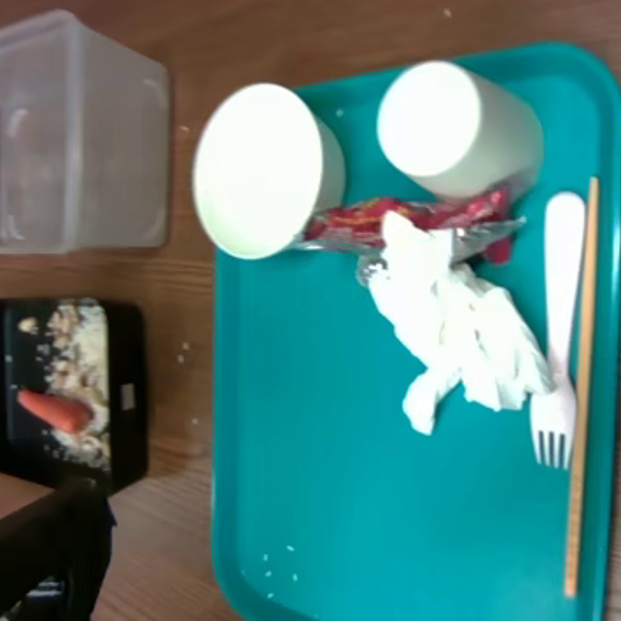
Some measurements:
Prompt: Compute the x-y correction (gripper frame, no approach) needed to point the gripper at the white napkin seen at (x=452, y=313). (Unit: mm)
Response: Right: 43 mm, down: 71 mm

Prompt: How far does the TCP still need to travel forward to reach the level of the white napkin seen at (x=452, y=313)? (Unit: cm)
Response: ~22.6 cm

